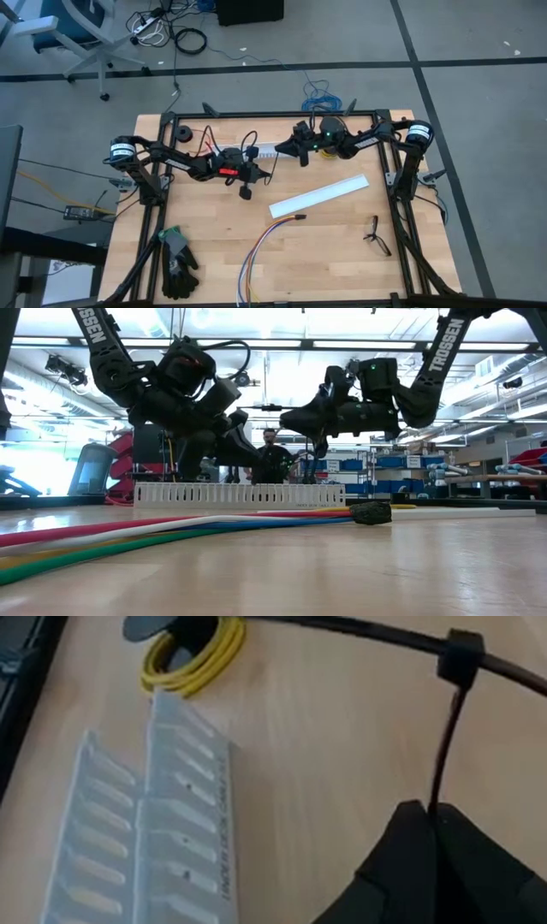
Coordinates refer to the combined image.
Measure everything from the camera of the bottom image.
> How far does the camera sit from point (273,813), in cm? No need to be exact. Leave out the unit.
25
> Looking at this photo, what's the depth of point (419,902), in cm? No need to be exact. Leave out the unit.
7
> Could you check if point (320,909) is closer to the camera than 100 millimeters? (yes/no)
no
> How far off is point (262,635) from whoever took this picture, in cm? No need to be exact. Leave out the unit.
33
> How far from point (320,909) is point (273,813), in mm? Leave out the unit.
54
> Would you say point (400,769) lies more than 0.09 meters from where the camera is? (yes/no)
yes
